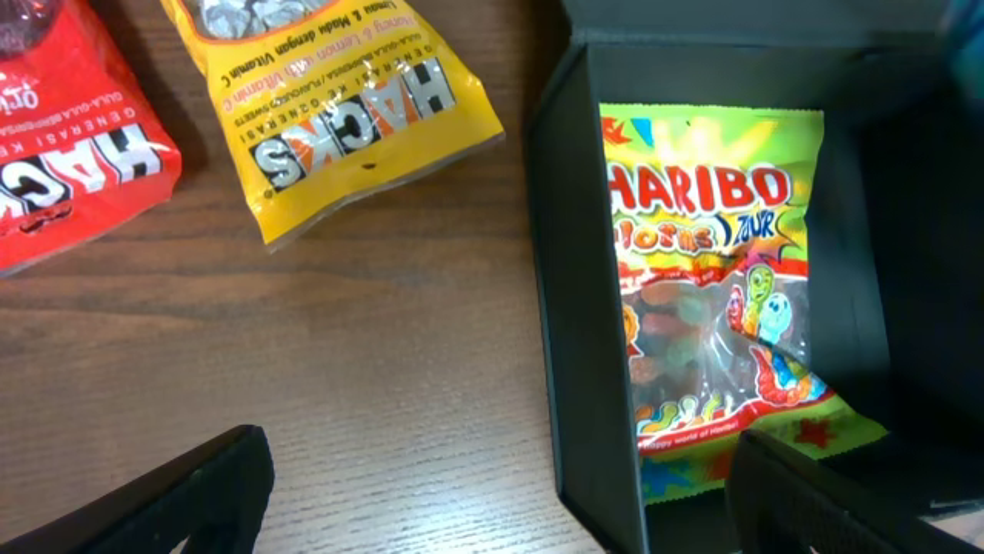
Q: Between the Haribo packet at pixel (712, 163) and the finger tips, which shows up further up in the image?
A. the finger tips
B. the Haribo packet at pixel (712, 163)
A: B. the Haribo packet at pixel (712, 163)
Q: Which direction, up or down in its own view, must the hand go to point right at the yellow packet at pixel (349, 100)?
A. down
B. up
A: B. up
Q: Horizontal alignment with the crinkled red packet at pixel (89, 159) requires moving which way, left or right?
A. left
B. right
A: A. left
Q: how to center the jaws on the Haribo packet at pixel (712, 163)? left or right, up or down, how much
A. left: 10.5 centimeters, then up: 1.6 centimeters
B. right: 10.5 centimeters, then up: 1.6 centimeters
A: B. right: 10.5 centimeters, then up: 1.6 centimeters
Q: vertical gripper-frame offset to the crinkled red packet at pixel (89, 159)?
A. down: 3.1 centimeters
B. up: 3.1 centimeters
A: B. up: 3.1 centimeters
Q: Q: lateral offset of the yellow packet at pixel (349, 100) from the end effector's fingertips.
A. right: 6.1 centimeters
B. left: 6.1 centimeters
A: B. left: 6.1 centimeters
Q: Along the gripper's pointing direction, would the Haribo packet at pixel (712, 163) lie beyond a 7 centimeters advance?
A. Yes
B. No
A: A. Yes
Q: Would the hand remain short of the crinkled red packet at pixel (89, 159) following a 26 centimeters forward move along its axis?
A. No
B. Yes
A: A. No
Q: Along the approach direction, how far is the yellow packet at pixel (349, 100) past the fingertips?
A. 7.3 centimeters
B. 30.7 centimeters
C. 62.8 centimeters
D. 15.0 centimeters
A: D. 15.0 centimeters
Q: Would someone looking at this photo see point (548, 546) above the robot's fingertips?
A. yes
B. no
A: B. no
